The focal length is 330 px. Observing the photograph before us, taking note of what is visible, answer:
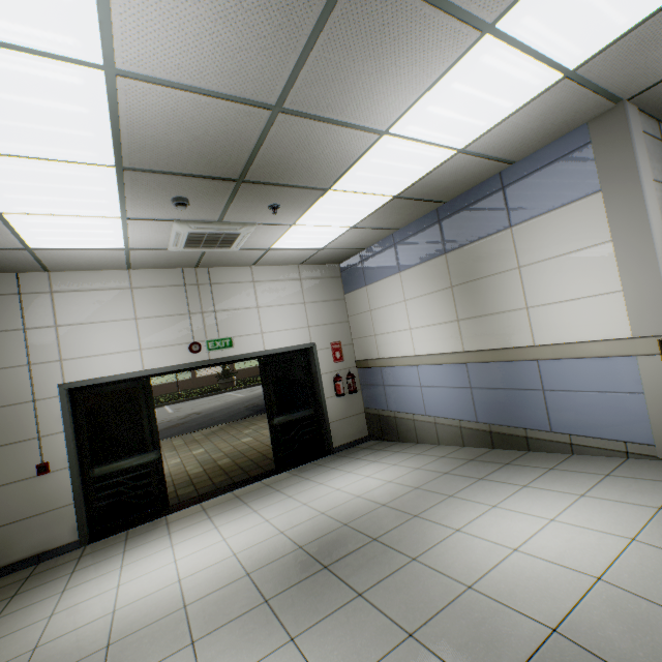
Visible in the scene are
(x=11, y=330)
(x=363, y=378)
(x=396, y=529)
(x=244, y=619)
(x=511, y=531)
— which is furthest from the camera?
(x=363, y=378)

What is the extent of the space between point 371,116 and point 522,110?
1387 millimetres

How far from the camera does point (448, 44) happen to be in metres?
2.07

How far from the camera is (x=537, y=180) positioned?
12.2ft

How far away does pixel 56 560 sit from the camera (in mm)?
4293

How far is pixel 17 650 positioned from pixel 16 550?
2458mm

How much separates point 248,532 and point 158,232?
369 cm

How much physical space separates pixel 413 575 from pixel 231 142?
11.5 feet

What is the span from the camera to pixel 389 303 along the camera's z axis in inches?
240

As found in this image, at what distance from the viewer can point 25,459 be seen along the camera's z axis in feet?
14.5

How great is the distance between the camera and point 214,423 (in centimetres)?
1240

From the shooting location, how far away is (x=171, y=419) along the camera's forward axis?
15.5m

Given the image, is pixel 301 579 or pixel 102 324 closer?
pixel 301 579

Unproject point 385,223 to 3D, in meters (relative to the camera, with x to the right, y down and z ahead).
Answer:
(0.85, -1.68, 5.20)

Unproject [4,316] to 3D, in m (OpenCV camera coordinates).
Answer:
(-4.43, -0.20, 4.49)

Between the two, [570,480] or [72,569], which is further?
[72,569]

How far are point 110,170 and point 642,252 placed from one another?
4711 millimetres

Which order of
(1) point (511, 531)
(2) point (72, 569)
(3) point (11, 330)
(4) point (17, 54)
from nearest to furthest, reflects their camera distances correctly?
(4) point (17, 54) < (1) point (511, 531) < (2) point (72, 569) < (3) point (11, 330)

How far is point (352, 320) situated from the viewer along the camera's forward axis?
7.18 meters

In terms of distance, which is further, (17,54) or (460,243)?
(460,243)

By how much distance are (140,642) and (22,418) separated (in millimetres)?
3721

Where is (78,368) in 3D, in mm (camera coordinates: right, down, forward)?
(-3680, 549, 4816)

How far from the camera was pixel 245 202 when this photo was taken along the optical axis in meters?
3.68
